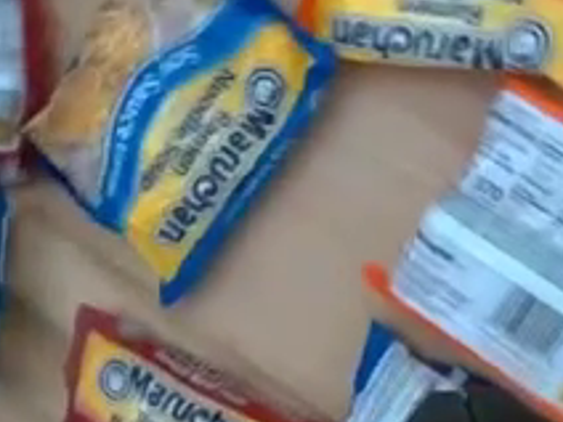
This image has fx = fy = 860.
Prompt: So how far away from us is the spot at (x=80, y=118) in this picture? Report lengths in cm. No need to be exact.
Response: It's about 42cm away.

Prompt: Tell me how far into the scene the spot at (x=343, y=208) sits, measured from the camera. Report lengths in cm. No need to be exact.
Response: Depth: 40cm.

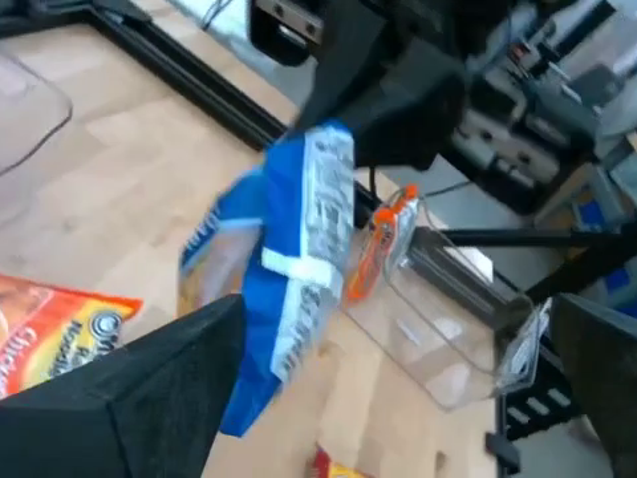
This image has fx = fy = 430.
Prompt: So how far away from us is the spot at (x=266, y=371) in this picture? Report lengths in cm. No need to be exact.
Response: It's about 12cm away.

Prompt: Tell me how far into the scene the spot at (x=562, y=398) sits, measured from the camera. Report lengths in cm. No need to be exact.
Response: Depth: 68cm.

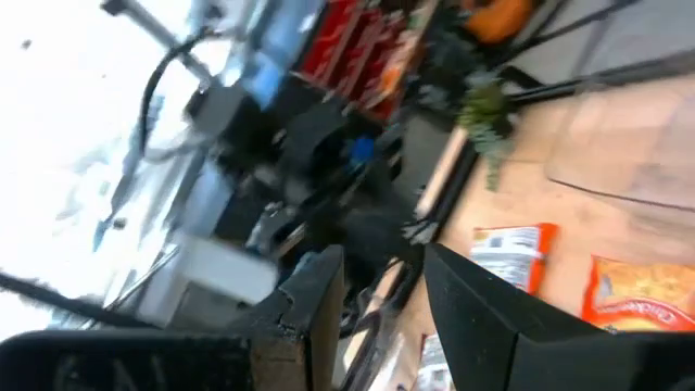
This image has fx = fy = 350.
Prompt: So how far away from us is the spot at (x=591, y=320) in this picture? Report lengths in cm. No need to be exact.
Response: It's about 34cm away.

Prompt: Tell me how far into the scene the spot at (x=165, y=241) sits, measured from the camera. Report lengths in cm. No need to be exact.
Response: Depth: 426cm.

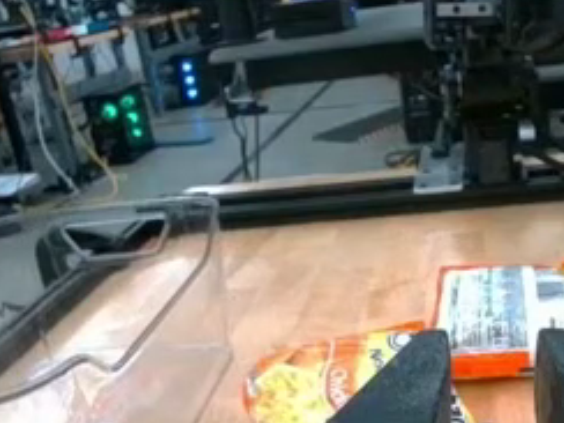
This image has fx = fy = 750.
Prompt: So how far away from us is the spot at (x=315, y=47) in this picture? Report lengths in cm. No need to be exact.
Response: It's about 112cm away.

Prompt: Tell me how far into the scene the spot at (x=95, y=294) sits, measured from the camera. Report lengths in cm. No need to be exact.
Response: Depth: 69cm.

